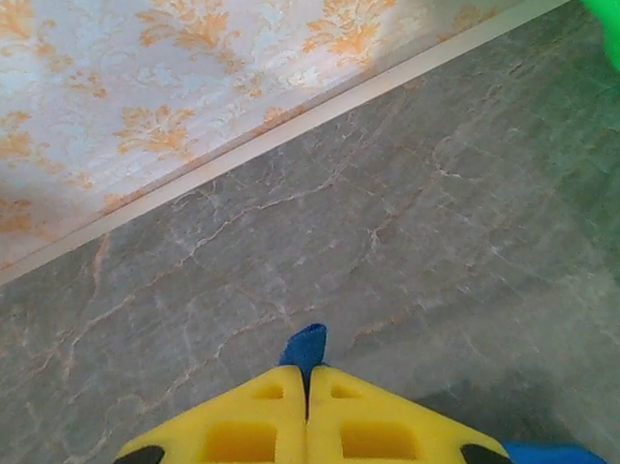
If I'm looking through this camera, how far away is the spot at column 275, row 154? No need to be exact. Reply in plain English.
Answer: The image puts the spot at column 275, row 154 at a depth of 0.32 m.
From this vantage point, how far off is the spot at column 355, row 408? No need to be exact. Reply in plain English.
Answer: The spot at column 355, row 408 lies at roughly 0.07 m from the camera.
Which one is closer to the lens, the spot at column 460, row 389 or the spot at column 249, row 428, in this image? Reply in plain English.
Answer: Looking at the spot at column 460, row 389 and the spot at column 249, row 428, the camera sits closer to the spot at column 249, row 428.
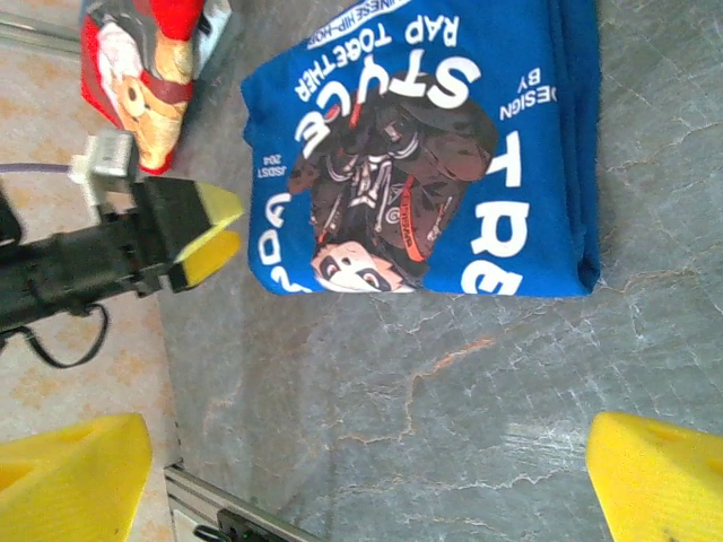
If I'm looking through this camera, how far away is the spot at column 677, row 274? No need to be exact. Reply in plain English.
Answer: The image puts the spot at column 677, row 274 at a depth of 0.20 m.
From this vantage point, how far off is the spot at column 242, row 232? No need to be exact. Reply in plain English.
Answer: The spot at column 242, row 232 lies at roughly 0.47 m from the camera.
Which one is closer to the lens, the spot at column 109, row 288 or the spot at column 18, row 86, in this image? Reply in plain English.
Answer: Looking at the spot at column 109, row 288 and the spot at column 18, row 86, the camera sits closer to the spot at column 109, row 288.
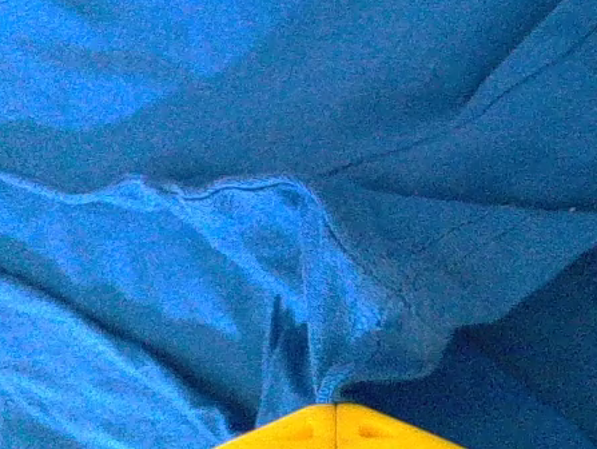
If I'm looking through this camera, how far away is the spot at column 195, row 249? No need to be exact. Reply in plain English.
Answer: The image puts the spot at column 195, row 249 at a depth of 0.18 m.
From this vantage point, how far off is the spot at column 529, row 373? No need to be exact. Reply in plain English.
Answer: The spot at column 529, row 373 lies at roughly 0.12 m from the camera.
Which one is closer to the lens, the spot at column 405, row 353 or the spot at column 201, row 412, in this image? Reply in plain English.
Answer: Looking at the spot at column 405, row 353 and the spot at column 201, row 412, the camera sits closer to the spot at column 405, row 353.
